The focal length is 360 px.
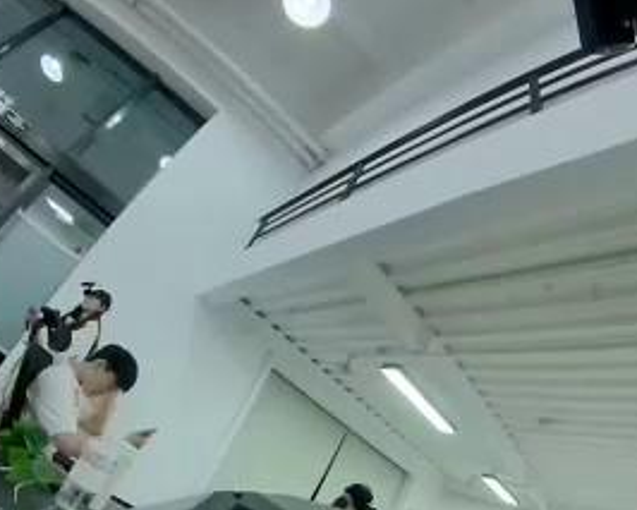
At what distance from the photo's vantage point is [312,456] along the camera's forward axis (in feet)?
13.826

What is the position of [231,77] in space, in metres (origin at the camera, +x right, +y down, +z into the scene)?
(-1.010, -2.259, 4.345)

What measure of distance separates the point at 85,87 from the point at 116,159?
1.097 metres

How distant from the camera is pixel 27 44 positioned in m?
3.419

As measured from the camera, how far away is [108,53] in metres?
4.104

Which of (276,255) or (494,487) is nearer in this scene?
(276,255)

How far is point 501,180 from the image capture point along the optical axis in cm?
156.8

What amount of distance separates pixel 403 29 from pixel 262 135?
212.4 centimetres

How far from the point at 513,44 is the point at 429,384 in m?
3.382

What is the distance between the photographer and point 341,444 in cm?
456.9

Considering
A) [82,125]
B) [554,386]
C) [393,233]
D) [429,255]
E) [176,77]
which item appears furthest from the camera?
[176,77]

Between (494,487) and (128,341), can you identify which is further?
(494,487)

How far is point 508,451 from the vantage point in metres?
3.634

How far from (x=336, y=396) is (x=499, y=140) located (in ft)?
12.221

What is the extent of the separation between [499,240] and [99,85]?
15.197ft

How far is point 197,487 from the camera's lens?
3090 millimetres

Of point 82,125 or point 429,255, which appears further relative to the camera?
point 82,125

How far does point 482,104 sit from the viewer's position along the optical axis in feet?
8.754

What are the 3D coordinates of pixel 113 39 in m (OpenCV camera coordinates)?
(-2.537, -3.005, 4.088)

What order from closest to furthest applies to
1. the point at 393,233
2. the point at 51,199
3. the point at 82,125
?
the point at 393,233
the point at 51,199
the point at 82,125

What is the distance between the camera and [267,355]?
158.43 inches

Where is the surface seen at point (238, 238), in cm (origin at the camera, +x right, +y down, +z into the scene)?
(-91.7, -20.9, 415.0)

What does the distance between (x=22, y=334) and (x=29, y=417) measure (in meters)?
2.409
